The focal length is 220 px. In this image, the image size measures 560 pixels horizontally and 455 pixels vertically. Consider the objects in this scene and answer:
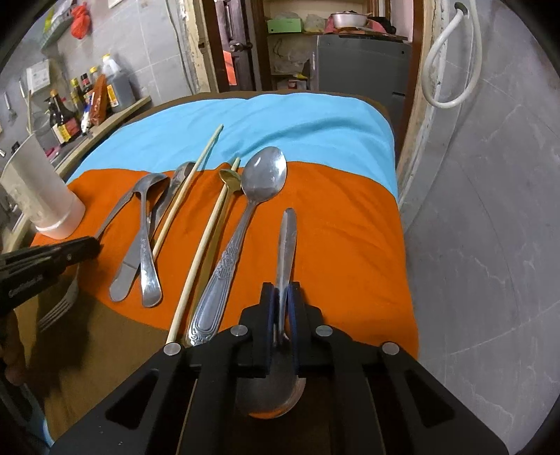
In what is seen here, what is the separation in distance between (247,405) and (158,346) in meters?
0.06

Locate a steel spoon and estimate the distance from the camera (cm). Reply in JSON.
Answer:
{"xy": [286, 242], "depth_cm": 13.7}

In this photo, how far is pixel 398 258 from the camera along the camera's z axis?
138 millimetres

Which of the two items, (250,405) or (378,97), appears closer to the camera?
(250,405)

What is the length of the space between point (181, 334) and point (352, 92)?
104.9 cm

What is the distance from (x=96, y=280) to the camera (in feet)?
0.42

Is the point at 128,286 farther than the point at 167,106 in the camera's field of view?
No

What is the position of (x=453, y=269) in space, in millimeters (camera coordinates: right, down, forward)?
(534, 108, 487)

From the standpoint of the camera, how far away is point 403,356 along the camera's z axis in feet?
0.19

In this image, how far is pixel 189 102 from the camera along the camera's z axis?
11.11 inches

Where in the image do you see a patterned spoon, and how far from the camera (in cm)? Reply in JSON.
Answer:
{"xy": [244, 224], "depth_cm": 15.6}

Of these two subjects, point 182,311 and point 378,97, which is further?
point 378,97

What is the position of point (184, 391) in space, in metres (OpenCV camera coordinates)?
(-0.031, 0.053, 0.053)

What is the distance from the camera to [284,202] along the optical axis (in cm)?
16.6

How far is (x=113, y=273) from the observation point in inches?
5.27

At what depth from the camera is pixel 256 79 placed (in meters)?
1.14

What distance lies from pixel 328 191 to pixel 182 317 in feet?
0.46

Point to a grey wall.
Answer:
(490, 209)

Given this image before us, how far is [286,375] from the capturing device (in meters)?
0.09

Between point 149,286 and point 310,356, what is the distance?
0.385 ft
